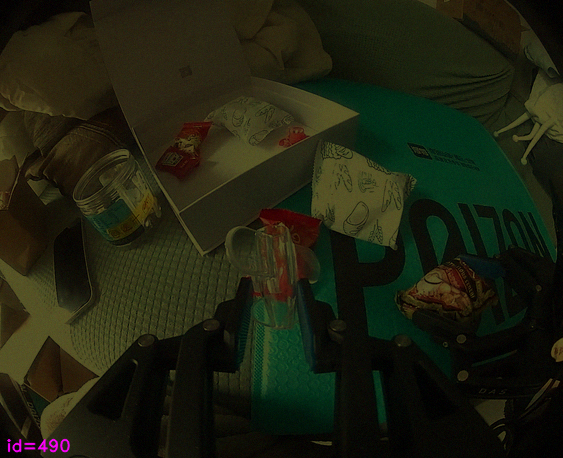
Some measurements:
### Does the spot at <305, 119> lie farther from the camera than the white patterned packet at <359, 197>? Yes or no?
yes

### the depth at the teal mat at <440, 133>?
Somewhere near 325 mm.

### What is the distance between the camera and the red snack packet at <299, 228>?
The camera is 175 mm from the red snack packet at <299, 228>.

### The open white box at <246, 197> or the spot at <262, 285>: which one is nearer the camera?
The closer one is the spot at <262, 285>.

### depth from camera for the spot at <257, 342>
147 mm, roughly.

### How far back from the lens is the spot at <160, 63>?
I'd estimate 223 mm.

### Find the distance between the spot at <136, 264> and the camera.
Close to 186 mm.

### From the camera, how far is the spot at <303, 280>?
Its depth is about 115 mm.

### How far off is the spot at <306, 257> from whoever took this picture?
133 mm or so.

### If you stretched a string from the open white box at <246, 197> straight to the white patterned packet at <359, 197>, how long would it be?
I'd say 96 mm.

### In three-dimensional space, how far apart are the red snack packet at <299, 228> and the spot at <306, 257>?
Around 45 mm.

